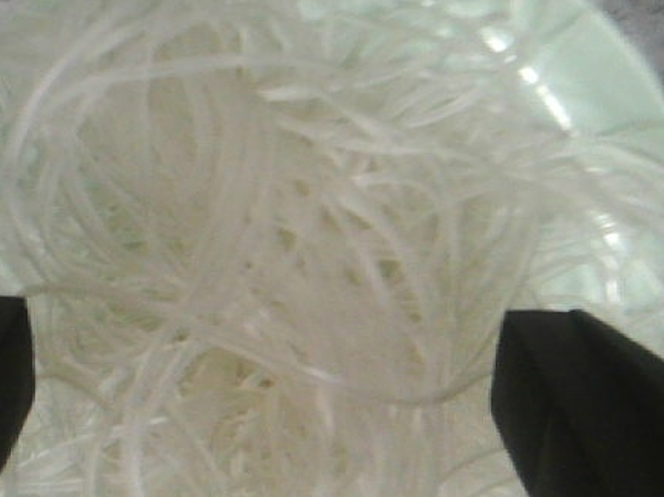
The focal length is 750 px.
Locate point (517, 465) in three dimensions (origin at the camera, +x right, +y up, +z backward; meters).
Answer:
(0.024, -0.028, -0.102)

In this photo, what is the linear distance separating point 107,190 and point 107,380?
1.66 inches

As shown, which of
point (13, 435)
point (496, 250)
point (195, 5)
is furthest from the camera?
point (496, 250)

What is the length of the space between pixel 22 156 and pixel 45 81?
0.018m

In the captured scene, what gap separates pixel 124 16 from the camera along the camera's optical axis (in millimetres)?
159

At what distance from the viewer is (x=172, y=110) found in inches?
6.61

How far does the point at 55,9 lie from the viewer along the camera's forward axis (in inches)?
6.14

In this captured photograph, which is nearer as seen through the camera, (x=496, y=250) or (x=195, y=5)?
(x=195, y=5)

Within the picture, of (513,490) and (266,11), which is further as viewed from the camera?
(513,490)

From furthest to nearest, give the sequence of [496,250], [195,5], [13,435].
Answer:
1. [496,250]
2. [195,5]
3. [13,435]

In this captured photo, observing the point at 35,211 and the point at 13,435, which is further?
the point at 35,211

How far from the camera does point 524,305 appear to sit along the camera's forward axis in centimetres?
19.3

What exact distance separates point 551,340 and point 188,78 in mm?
103

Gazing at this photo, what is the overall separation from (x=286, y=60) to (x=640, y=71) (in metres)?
0.081

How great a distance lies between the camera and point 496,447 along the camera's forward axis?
0.189 meters

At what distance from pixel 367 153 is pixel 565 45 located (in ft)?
0.175

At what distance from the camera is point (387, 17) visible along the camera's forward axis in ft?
0.575

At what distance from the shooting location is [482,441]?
7.61 inches

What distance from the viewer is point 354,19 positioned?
17.4cm

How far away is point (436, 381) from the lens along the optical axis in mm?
186

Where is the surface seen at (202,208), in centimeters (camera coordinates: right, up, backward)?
(-3.0, 0.9, -17.2)

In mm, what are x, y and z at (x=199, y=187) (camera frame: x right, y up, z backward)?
(-31, 14, -171)

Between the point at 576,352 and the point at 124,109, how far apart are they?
111 millimetres
